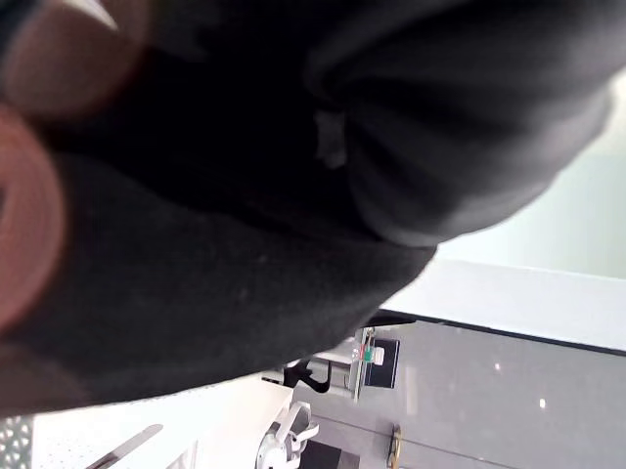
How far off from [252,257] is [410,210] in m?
0.036

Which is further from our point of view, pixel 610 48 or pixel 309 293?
pixel 309 293

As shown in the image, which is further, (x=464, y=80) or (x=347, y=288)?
(x=347, y=288)

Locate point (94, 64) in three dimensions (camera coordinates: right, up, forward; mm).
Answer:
(-39, 31, 50)

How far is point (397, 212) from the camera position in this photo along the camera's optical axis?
6.8 centimetres

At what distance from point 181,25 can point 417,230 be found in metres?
0.062

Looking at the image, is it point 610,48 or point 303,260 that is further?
point 303,260

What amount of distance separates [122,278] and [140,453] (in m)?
0.354

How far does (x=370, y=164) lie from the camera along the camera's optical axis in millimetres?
62

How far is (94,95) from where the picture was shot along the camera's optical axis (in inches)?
1.98

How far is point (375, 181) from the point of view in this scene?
2.51 inches

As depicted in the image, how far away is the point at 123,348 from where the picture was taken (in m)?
0.053

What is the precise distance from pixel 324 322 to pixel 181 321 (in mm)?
31

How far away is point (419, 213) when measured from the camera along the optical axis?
66mm

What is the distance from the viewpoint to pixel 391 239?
7.5 centimetres

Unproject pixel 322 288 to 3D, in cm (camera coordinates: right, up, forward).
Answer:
(0.0, -1.0, 6.7)

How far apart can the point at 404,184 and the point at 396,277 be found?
2.9 cm

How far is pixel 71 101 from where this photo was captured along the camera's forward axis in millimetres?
49

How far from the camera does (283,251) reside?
0.061 m

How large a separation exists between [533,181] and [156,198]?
0.072m

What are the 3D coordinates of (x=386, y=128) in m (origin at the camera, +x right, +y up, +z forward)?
(0.012, 0.021, 0.054)
